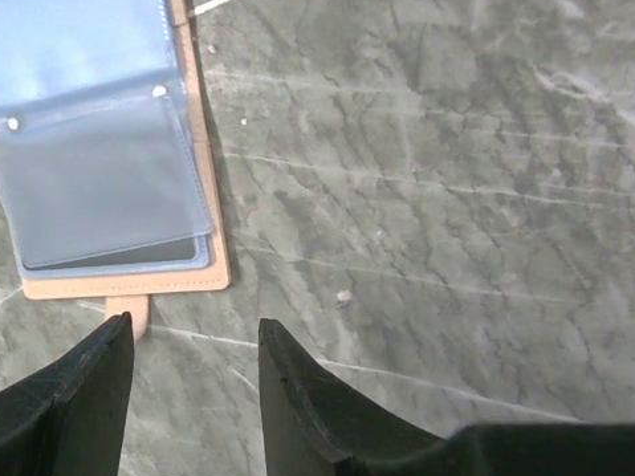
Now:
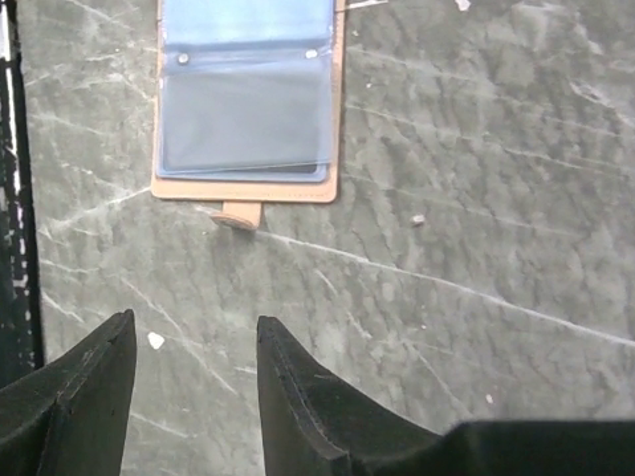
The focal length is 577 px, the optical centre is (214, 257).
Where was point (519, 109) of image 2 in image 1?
[460, 125]
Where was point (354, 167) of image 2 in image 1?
[249, 236]
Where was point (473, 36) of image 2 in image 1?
[376, 23]
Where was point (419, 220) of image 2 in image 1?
[345, 298]
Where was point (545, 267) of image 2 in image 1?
[529, 347]
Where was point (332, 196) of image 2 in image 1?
[225, 282]
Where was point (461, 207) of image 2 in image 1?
[399, 275]
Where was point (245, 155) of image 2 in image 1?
[107, 246]
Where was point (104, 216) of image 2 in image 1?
out of view
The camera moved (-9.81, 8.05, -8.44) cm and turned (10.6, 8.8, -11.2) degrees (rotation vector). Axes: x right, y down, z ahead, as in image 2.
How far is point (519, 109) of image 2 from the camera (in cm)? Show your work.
In image 1: (460, 125)
Lens distortion: small
Corrected for the turn = (460, 125) rotated by (-10.6, -8.8, 11.2) degrees = (367, 276)
Disparity in y = 276 - 109 = 167 px
Pixels from centre = 276 - 257 = 19 px
Depth = (focal length * move down - pixels from centre * move ahead) / disparity = (577 * 8.05 - 19 * (-8.44)) / 167 = (4644.85 - (-160.36)) / 167 = 4805.21 / 167 = 28.8 cm
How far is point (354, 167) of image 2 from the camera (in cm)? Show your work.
In image 1: (249, 236)
Lens distortion: small
Corrected for the turn = (249, 236) rotated by (-10.6, -8.8, 11.2) degrees = (153, 342)
Disparity in x = 153 - 354 = -201 px
Pixels from centre = 153 - 214 = -61 px
Depth = (focal length * move right - pixels from centre * move ahead) / disparity = (577 * (-9.81) - (-61) * (-8.44)) / (-201) = (-5660.37 - 514.84) / (-201) = -6175.21 / (-201) = 30.7 cm
